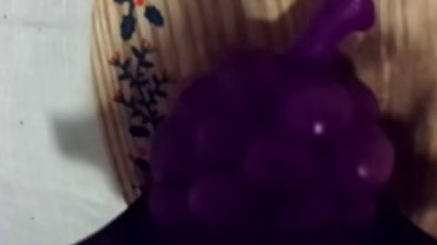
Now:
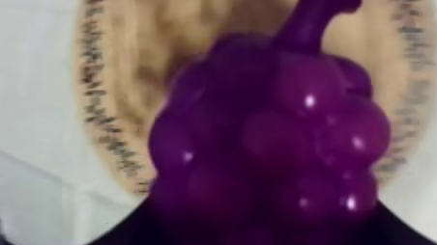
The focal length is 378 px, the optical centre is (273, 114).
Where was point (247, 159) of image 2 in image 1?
moved
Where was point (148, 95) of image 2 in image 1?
hidden
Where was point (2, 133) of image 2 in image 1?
[3, 243]
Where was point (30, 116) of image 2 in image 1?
[42, 227]
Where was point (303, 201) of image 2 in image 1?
moved
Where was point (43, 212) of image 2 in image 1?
out of view
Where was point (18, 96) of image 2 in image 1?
[11, 194]
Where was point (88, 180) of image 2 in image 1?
out of view
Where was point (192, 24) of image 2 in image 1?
out of view
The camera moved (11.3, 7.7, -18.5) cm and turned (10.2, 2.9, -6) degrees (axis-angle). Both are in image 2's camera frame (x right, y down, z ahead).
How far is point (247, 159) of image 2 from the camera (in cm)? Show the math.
Match in image 1: it moved, so can't triangulate
Depth by eye ~ 8.9 cm
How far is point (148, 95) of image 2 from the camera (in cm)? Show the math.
Match in image 1: hidden, so can't triangulate
Depth by eye ~ 31.3 cm
